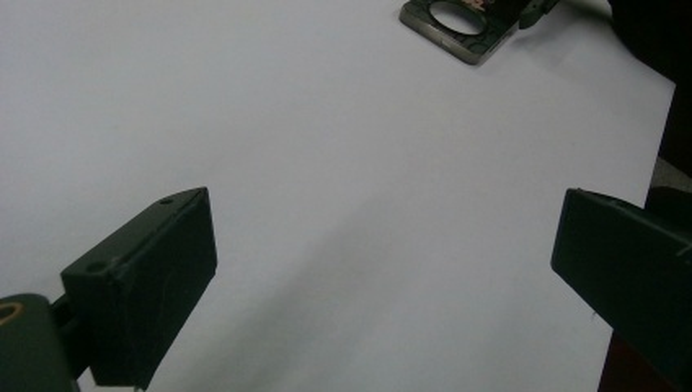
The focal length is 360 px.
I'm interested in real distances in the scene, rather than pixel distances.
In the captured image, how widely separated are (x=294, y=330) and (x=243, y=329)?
0.020m

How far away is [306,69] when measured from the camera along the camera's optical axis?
0.234 m

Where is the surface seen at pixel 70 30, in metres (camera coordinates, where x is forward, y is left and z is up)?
(0.205, 0.160, 0.097)

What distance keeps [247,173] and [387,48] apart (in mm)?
159

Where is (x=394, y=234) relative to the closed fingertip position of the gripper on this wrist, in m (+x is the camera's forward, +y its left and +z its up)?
(0.067, -0.014, -0.017)

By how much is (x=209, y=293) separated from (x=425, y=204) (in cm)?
11.6

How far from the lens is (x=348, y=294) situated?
155 millimetres

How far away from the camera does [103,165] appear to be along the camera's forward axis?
6.38 inches

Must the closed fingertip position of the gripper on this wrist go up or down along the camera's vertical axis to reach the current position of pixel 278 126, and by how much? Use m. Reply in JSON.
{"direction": "up", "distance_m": 0.041}

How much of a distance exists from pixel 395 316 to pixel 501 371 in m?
0.052

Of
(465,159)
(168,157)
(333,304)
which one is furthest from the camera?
(465,159)

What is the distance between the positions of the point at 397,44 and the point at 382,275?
19.2cm

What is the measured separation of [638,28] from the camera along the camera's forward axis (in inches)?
14.40

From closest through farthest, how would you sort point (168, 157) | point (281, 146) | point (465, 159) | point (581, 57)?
point (168, 157)
point (281, 146)
point (465, 159)
point (581, 57)

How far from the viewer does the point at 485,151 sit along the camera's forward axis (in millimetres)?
230

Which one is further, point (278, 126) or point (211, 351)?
point (278, 126)

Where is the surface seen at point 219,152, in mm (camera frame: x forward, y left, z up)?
(181, 65, 22)

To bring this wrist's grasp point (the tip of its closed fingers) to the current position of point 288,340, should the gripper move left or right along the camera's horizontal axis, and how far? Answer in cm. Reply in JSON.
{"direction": "left", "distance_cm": 3.3}

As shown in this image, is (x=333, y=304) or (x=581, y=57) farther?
(x=581, y=57)

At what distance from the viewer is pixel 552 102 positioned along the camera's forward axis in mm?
282

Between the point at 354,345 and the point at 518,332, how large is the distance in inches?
3.14

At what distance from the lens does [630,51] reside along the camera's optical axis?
14.41 inches

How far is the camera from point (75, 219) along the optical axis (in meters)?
0.145

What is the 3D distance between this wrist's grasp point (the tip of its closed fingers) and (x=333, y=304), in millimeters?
61

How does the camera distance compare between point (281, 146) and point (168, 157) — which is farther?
point (281, 146)

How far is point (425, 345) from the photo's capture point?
15.1cm

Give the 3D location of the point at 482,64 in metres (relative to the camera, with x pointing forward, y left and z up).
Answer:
(0.288, -0.111, 0.108)
